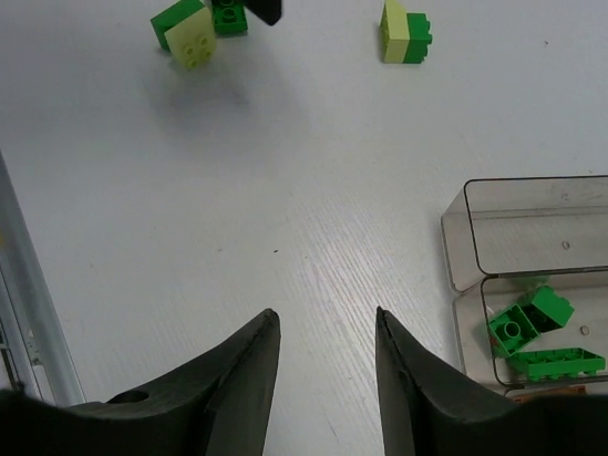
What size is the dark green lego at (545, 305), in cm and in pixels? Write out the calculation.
Physical size ≈ 3.5 cm
Endpoints: (534, 290), (561, 327)
Size in the image = sqrt((561 - 534)^2 + (327 - 290)^2) = 46 px
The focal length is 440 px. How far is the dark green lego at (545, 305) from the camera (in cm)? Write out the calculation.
Depth = focal length * physical size / size in the image = 440 * 3.5 / 46 = 33.5 cm
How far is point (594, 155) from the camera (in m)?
0.423
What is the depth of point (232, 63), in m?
0.413
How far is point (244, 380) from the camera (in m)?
0.098
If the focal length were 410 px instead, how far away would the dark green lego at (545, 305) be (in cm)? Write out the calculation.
Depth = focal length * physical size / size in the image = 410 * 3.5 / 46 = 31.2 cm
